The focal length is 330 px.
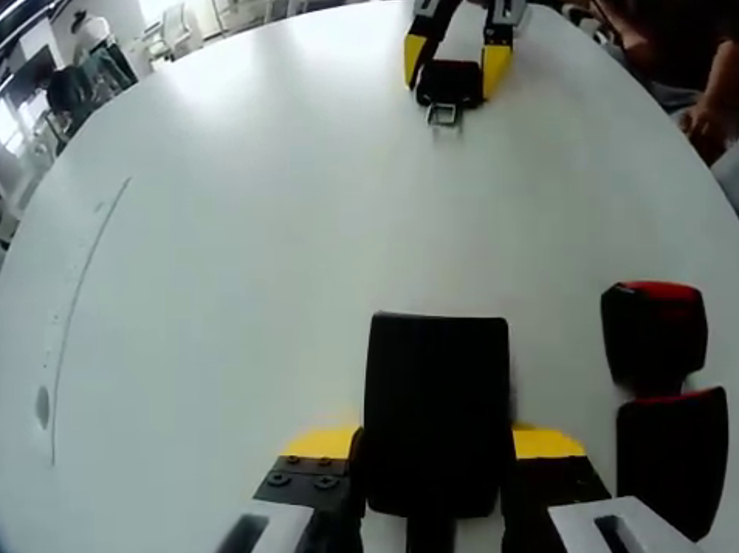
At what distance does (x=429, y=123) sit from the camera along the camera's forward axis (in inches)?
8.38

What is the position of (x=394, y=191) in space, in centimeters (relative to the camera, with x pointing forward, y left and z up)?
(18.9, -1.4, 5.0)

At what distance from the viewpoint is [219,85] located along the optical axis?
1.125ft

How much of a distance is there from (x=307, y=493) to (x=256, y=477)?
0.262 ft

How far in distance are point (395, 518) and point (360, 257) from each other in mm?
126

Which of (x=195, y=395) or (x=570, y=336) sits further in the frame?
(x=195, y=395)

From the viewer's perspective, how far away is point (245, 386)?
0.148 m

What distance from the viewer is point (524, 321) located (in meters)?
0.137

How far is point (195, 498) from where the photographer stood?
124 millimetres

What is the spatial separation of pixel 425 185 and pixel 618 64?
33.6 cm

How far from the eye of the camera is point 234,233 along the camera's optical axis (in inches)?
7.80

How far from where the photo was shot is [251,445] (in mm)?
134

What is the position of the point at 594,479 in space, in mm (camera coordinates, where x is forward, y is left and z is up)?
(57, -54, -54)

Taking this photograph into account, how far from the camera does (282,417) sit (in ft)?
0.453

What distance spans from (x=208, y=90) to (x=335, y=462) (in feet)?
1.460

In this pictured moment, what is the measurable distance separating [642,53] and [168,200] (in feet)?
3.268

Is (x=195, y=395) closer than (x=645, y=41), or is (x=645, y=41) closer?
(x=195, y=395)

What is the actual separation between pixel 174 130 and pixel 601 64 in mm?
503

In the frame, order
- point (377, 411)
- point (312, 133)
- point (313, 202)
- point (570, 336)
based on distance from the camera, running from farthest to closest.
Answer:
1. point (312, 133)
2. point (313, 202)
3. point (570, 336)
4. point (377, 411)

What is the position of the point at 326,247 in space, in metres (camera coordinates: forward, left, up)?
(0.178, 0.024, 0.016)

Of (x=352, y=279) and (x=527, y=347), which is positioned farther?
(x=352, y=279)

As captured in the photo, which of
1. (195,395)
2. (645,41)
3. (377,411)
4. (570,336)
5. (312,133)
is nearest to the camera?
(377,411)

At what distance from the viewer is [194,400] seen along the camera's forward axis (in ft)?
0.491
